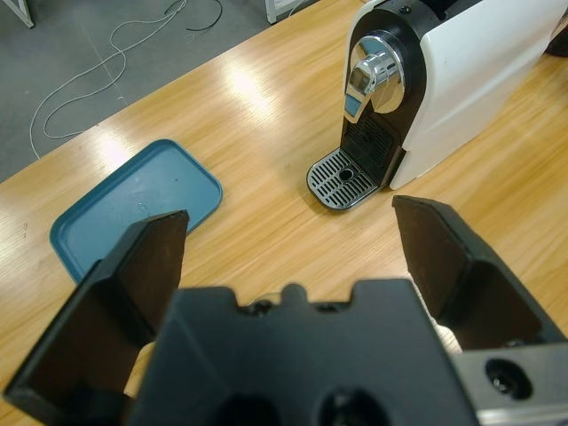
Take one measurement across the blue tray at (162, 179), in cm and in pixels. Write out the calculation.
Actual size ≈ 24.3 cm
Edges: (65, 267), (200, 164)
Size in the image = √((200 − 65)² + (267 − 164)²) = 170 px
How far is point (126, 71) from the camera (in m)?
1.637
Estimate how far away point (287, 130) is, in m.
0.430
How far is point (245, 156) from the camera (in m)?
0.421
